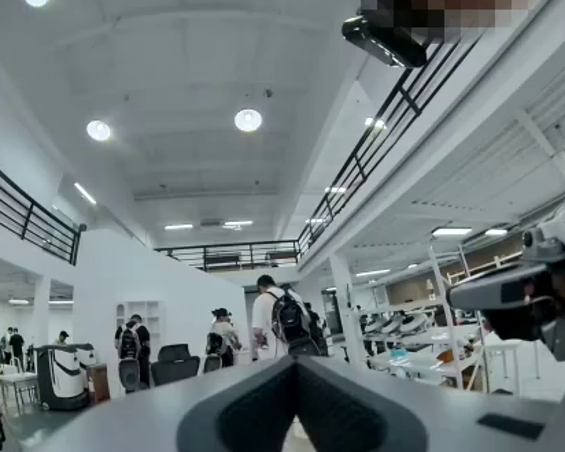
how far the spot at pixel (113, 196) from the spot at pixel (141, 156)
(Unit: cm) Leave out the unit. 165
Calculate the distance from the spot at pixel (194, 74) to the spot at pixel (155, 186). (Unit: cm) Leave out the unit. 415
How long would a straight line from the spot at pixel (416, 160) to the spot at pixel (450, 130) be in cm? Leave out the unit. 50
